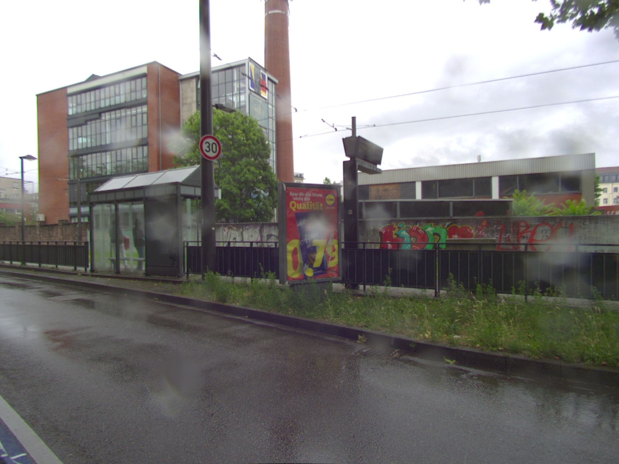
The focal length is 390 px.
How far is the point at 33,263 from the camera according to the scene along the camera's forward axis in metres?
14.7

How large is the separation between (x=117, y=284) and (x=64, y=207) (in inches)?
1550

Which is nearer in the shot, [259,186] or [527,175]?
[527,175]

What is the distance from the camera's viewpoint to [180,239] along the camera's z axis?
10.3m

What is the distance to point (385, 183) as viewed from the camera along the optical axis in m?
24.0

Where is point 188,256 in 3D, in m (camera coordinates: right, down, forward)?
(-3.21, 0.65, 10.12)

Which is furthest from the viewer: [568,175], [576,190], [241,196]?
[241,196]

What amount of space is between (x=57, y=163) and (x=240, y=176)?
2643 cm

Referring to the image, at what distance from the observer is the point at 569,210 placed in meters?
16.5

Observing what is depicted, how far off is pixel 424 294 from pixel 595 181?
17.7 metres

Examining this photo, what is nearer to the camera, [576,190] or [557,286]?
[557,286]

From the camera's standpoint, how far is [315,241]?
7420 mm

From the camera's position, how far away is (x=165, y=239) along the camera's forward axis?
10.6m

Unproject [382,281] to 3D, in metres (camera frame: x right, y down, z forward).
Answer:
(1.43, 0.95, 7.73)

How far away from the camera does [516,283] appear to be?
6.73m

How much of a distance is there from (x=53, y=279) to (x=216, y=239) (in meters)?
10.1

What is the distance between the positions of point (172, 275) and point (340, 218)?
536cm

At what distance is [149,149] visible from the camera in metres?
37.5

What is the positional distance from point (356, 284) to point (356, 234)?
1.01 metres

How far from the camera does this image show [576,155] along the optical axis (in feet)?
66.1

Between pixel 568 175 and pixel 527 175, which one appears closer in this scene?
pixel 527 175

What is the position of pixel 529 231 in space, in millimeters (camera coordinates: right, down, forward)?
(8800, -42, 15902)

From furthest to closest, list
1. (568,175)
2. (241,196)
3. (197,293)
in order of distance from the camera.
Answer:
(241,196) → (568,175) → (197,293)
